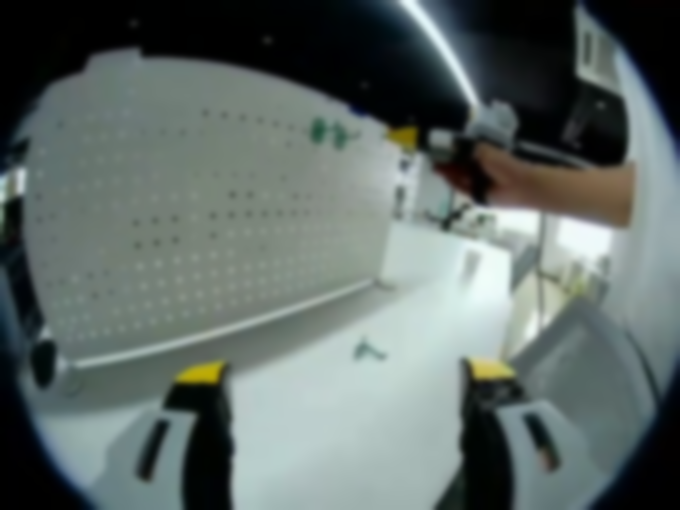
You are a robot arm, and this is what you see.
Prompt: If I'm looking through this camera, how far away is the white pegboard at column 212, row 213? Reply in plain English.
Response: The white pegboard at column 212, row 213 appears at a camera distance of 24.4 centimetres.

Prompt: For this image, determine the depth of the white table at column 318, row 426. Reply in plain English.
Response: The white table at column 318, row 426 sits 18.7 centimetres from the camera.

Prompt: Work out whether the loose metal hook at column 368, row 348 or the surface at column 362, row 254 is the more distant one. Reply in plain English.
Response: Measured from the camera, the farther of the loose metal hook at column 368, row 348 and the surface at column 362, row 254 is the surface at column 362, row 254.

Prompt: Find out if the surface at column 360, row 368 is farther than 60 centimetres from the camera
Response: No

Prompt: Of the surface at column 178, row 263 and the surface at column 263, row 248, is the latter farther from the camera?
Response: Yes

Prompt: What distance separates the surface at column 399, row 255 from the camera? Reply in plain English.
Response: The range from the camera to the surface at column 399, row 255 is 88.5 centimetres.

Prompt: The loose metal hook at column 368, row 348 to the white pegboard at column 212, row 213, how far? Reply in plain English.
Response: Between the loose metal hook at column 368, row 348 and the white pegboard at column 212, row 213, the distance is 28.5 centimetres.

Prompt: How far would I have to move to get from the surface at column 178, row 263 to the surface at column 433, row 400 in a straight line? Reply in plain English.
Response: The surface at column 178, row 263 and the surface at column 433, row 400 sit about 36.5 centimetres from each other.

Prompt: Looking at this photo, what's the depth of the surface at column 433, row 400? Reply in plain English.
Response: The estimated depth of the surface at column 433, row 400 from the camera is 23.0 centimetres.

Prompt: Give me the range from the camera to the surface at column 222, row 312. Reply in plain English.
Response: In this image, the depth of the surface at column 222, row 312 is roughly 29.3 centimetres.

